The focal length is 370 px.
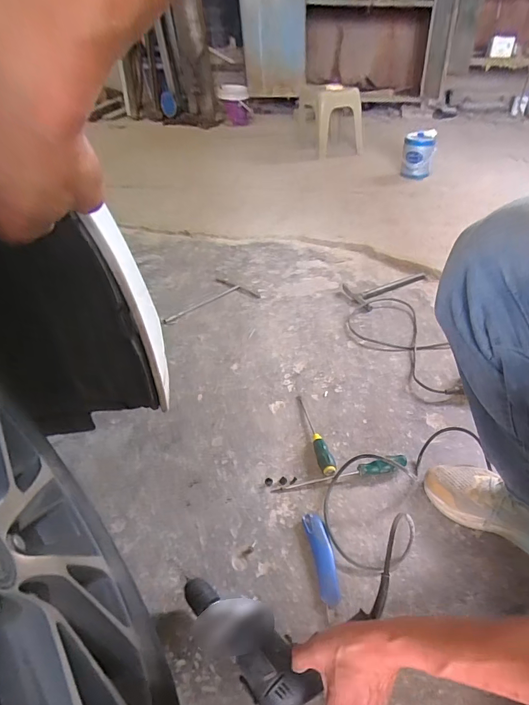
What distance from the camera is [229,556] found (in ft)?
1.86

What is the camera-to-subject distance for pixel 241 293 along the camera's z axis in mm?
1360

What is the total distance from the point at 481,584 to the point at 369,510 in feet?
0.70

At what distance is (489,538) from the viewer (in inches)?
21.49

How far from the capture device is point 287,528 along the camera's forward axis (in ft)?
1.98

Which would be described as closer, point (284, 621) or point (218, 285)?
point (284, 621)

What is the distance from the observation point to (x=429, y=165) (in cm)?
216.8

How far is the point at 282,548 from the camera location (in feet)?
1.87

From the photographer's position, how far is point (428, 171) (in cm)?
216.9

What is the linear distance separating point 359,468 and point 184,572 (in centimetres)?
35.9

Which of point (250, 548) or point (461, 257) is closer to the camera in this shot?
point (461, 257)

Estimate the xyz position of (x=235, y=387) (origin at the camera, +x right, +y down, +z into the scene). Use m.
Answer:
(-0.064, 0.105, 0.951)

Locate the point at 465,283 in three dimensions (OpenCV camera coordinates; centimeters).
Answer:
(19.5, -6.0, 35.9)

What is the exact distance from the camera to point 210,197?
2078 millimetres

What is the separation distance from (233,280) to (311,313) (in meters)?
0.34

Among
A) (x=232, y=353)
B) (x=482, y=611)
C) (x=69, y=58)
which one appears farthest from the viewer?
(x=232, y=353)

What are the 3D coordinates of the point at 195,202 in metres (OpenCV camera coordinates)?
(-0.289, -0.640, 2.014)

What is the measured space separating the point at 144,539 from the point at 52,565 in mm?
284

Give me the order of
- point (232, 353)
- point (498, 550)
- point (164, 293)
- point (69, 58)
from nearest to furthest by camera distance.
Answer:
1. point (69, 58)
2. point (498, 550)
3. point (232, 353)
4. point (164, 293)

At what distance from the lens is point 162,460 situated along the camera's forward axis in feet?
2.50

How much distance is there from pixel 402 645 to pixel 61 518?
44.8 cm

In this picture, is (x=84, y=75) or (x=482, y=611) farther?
(x=482, y=611)

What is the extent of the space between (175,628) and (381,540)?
13.69 inches
